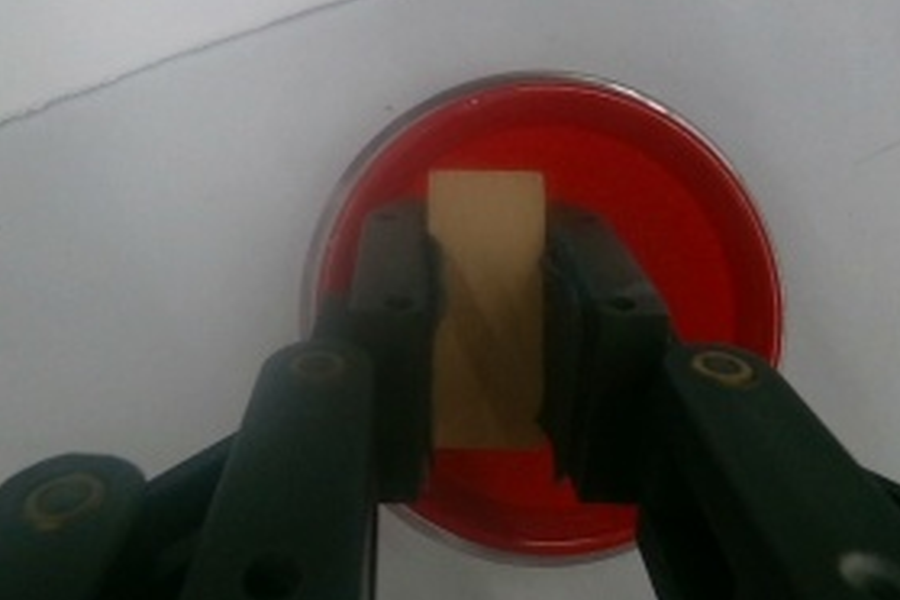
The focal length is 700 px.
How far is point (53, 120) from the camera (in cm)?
12.3
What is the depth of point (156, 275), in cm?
12.2
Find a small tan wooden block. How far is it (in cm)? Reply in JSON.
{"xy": [485, 204], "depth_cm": 9.3}
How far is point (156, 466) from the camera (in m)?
0.12
